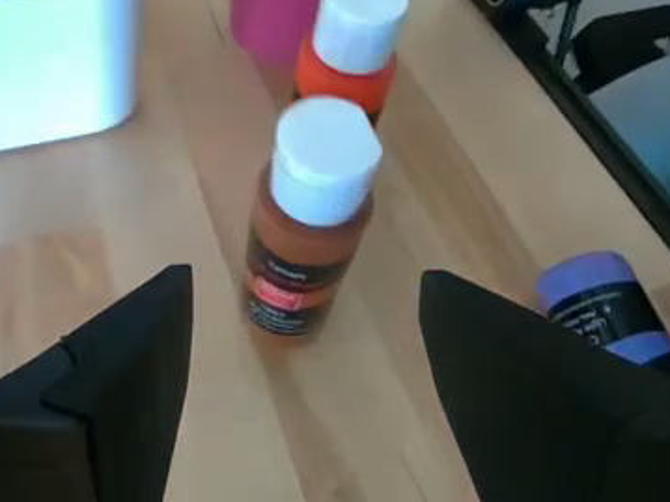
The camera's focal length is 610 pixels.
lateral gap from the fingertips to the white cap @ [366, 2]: Right by 2.3 cm.
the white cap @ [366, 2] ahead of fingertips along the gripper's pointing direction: 9.3 cm.
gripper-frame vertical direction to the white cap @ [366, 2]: Up.
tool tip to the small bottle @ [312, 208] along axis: 4.4 cm.
